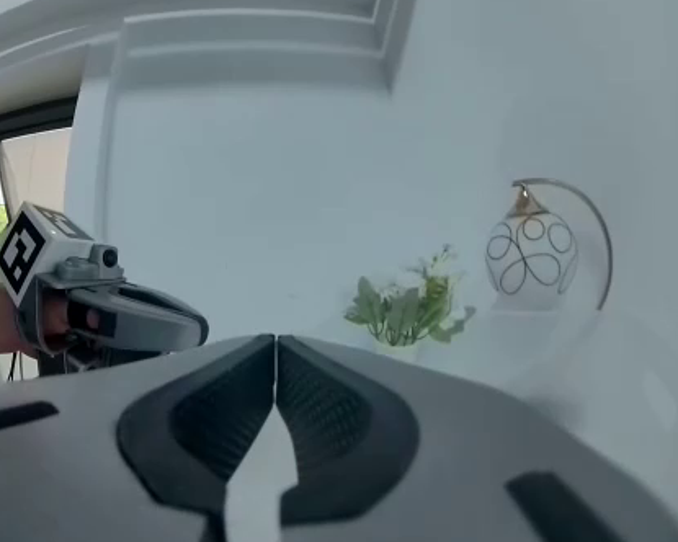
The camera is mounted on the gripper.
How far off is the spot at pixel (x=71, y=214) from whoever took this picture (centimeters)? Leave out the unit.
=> 40.0
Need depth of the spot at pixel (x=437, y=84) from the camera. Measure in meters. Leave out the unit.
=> 0.547
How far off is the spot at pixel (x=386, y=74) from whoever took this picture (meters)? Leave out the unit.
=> 0.727
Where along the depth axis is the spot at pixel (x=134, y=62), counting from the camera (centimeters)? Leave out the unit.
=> 42.1
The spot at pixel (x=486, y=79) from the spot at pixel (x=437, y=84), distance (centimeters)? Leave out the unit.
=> 16.6
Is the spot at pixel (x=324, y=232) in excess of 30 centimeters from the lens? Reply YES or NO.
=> YES
